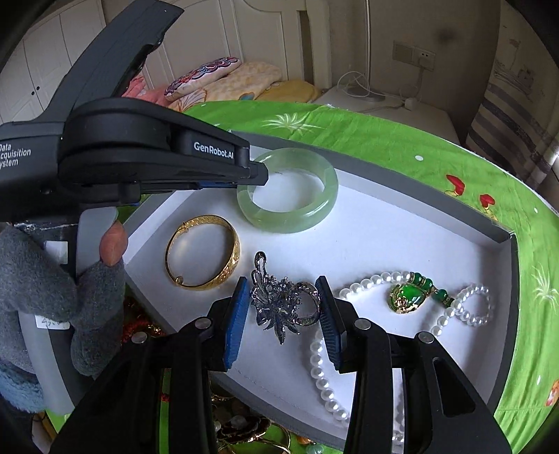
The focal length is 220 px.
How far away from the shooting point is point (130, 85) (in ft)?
2.325

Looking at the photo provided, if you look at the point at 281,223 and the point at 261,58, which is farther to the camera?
the point at 261,58

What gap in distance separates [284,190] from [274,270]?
0.074 meters

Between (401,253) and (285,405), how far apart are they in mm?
122

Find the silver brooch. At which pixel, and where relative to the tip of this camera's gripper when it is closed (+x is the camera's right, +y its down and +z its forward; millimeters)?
[280, 300], offset (-2, 2, -14)

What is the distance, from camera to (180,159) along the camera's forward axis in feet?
0.196

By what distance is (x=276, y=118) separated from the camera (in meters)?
0.263

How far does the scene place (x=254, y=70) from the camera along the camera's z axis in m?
0.731

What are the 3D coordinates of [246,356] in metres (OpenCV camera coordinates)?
(-0.020, 0.072, 0.109)

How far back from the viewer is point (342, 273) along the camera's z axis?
0.435 ft

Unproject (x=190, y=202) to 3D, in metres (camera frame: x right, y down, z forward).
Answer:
(-0.084, -0.026, 0.187)

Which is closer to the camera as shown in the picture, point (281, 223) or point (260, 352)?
point (260, 352)

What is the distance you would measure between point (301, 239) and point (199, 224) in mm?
83

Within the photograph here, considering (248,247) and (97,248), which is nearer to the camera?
(97,248)

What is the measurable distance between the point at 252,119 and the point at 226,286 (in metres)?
0.235

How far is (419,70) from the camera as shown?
1.735ft

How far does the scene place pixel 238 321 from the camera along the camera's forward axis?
8.7cm

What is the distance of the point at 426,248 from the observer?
13.3 cm
